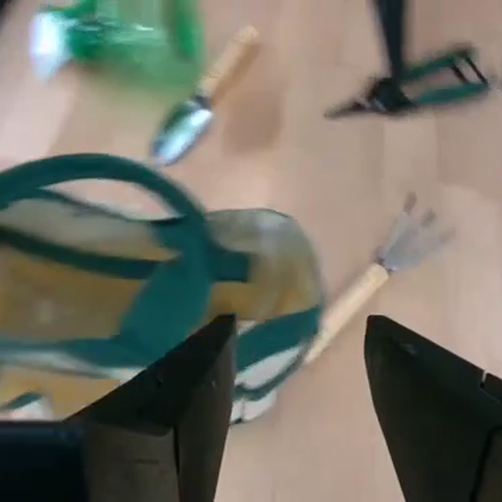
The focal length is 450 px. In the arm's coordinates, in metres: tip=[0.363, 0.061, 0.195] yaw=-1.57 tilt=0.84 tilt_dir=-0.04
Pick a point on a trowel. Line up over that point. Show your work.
Trowel: pixel (202, 95)
Going straight down, the gripper lands at: (262, 435)
Gap right in the picture ≈ -0.053 m
Gap up in the picture ≈ 0.283 m
Picture right, in the arm's axes = (cos(yaw), sin(yaw)) = (cos(-1.57), sin(-1.57)) = (0.001, -1.000)
Picture up, in the arm's axes = (-sin(yaw), cos(yaw)) = (1.000, 0.001)
Move = gap right · picture right + gap up · picture up = -0.053 · (0.001, -1.000) + 0.283 · (1.000, 0.001) = (0.283, 0.053) m
New position = tip + move = (0.363, 0.061) + (0.283, 0.053) = (0.646, 0.114) m
Length of the move = √(0.283² + 0.053²) = 0.288 m
Lined up already (within 0.02 m)? 0.288 ≥ 0.02, so no
